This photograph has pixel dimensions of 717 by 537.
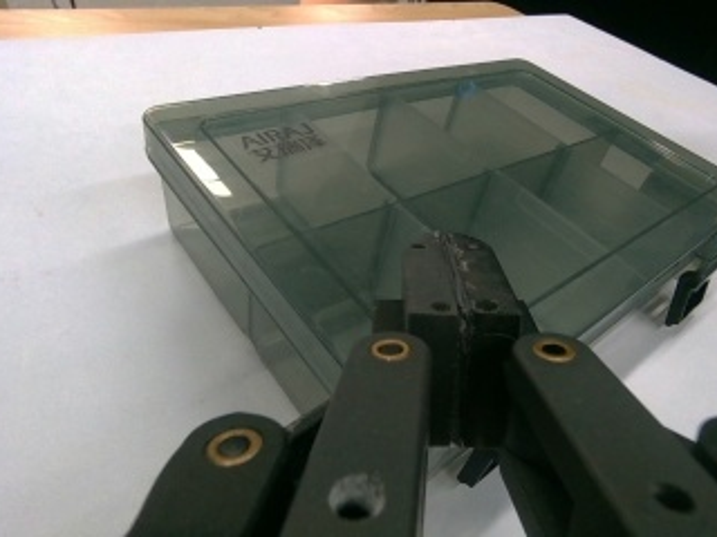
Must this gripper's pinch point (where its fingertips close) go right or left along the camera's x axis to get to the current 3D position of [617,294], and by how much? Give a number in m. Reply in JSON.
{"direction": "right", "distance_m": 0.054}

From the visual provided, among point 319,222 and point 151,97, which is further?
point 151,97

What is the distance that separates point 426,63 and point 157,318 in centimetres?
28.5

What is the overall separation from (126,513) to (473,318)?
0.094 metres

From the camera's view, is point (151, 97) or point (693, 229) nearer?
point (693, 229)

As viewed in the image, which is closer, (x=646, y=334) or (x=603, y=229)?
(x=603, y=229)

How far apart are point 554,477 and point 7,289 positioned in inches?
6.43

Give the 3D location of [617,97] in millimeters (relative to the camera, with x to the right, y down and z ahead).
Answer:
(210, -139, 379)

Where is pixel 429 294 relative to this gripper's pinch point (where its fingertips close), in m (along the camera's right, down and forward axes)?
(-0.005, -0.002, -0.024)

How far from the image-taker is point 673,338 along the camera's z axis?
18.6cm

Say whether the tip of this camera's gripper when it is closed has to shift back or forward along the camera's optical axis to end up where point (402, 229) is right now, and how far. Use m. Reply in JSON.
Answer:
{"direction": "forward", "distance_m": 0.030}

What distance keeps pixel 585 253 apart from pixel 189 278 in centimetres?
12.9

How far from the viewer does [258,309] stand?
0.446 feet

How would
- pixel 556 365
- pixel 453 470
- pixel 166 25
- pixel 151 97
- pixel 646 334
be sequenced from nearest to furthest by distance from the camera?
1. pixel 556 365
2. pixel 453 470
3. pixel 646 334
4. pixel 151 97
5. pixel 166 25

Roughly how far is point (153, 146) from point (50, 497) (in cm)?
9.8

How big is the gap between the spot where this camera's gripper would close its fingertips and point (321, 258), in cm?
3.1

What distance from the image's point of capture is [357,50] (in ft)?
1.150

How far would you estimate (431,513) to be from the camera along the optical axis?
0.389ft

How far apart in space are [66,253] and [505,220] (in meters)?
0.150

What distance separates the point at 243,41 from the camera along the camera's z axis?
0.324 meters

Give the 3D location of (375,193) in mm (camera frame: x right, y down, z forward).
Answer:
(6, -23, 151)

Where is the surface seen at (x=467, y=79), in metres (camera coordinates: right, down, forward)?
(0.053, -0.092, 0.231)

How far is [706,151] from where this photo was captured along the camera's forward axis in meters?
0.331

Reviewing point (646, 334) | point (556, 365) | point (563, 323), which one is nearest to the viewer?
point (556, 365)

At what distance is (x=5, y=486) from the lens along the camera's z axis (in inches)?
4.57

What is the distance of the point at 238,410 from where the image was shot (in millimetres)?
137

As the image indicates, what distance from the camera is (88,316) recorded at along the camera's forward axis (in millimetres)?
153
